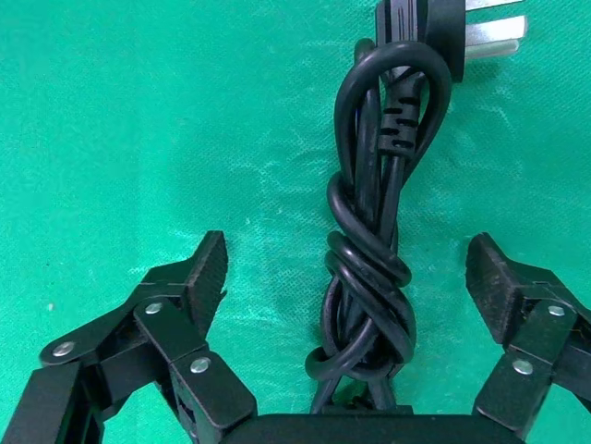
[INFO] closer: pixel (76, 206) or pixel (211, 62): pixel (211, 62)
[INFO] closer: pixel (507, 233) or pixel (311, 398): pixel (507, 233)
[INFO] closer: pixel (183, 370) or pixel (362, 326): pixel (183, 370)
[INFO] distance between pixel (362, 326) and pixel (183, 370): 8.9 cm
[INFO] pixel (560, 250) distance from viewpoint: 17.1 cm
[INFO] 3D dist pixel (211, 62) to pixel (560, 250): 17.7 cm
